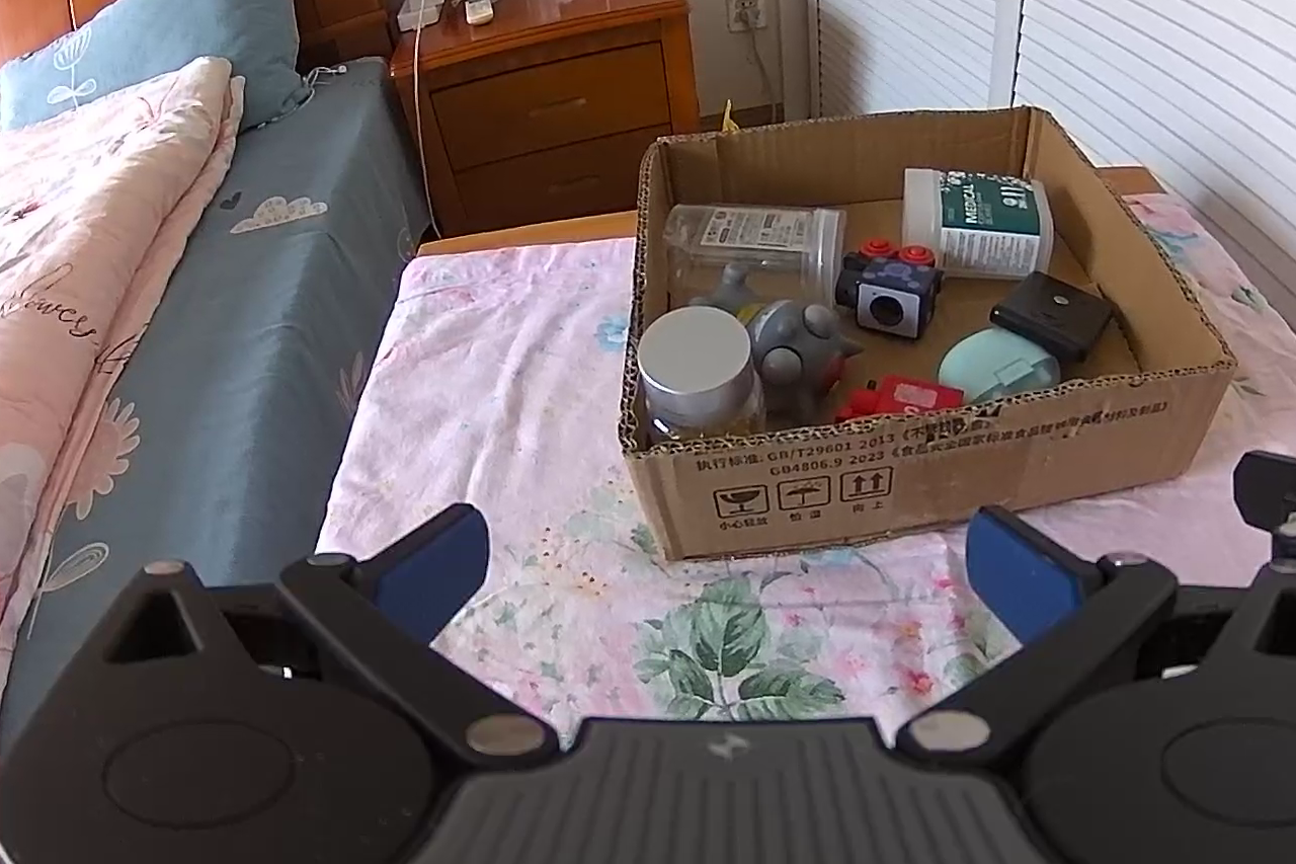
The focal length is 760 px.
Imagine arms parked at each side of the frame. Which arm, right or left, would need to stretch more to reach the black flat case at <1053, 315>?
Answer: Left
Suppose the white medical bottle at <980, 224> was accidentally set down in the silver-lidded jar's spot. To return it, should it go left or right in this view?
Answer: Right
